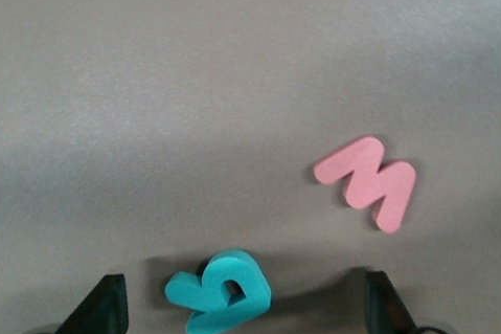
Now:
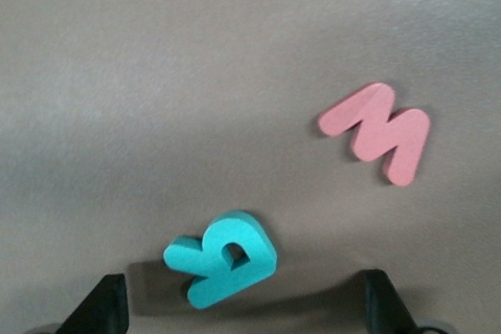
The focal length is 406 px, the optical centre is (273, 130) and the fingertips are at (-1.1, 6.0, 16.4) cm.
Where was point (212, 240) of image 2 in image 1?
[211, 277]
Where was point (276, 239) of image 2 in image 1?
[271, 277]
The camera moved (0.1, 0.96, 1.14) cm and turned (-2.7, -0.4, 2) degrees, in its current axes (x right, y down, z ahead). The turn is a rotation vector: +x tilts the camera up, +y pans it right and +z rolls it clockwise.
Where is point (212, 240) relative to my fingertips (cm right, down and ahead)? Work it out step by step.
In image 1: (211, 277)
Lens distortion: small
Corrected for the turn = (211, 277) rotated by (2.7, 0.4, -2) degrees = (220, 258)
Parallax in y = 258 - 240 = 18 px
Pixels from centre = 258 - 130 = 128 px
Depth = (focal length · move down - pixels from centre · move ahead) / parallax = (406 · 0.96 - 128 · 1.14) / 18 = (389.76 - 145.92) / 18 = 243.84 / 18 = 13.5 cm
Right of the camera = (x - centre x) · depth / focal length = (212 - 273) · 13.5 / 406 = -2.0 cm
Down from the camera = (y - centre y) · depth / focal length = (240 - 130) · 13.5 / 406 = 3.7 cm
From the fingertips = (right, down, depth) - fingertips = (-2.0, 3.7, 13.5) - (-1.1, 6.0, 16.4) = (-0.9, -2.3, -2.9) cm
Between the fingers? no
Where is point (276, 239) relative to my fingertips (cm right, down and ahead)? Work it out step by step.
In image 1: (271, 277)
Lens distortion: small
Corrected for the turn = (271, 277) rotated by (2.7, 0.4, -2) degrees = (279, 256)
Parallax in y = 256 - 239 = 17 px
Pixels from centre = 256 - 130 = 126 px
Depth = (focal length · move down - pixels from centre · move ahead) / parallax = (406 · 0.96 - 126 · 1.14) / 17 = (389.76 - 143.64) / 17 = 246.12 / 17 = 14.5 cm
Right of the camera = (x - centre x) · depth / focal length = (276 - 273) · 14.5 / 406 = 0.1 cm
Down from the camera = (y - centre y) · depth / focal length = (239 - 130) · 14.5 / 406 = 3.9 cm
From the fingertips = (right, down, depth) - fingertips = (0.1, 3.9, 14.5) - (-1.1, 6.0, 16.4) = (1.2, -2.1, -1.9) cm
Between the fingers? no
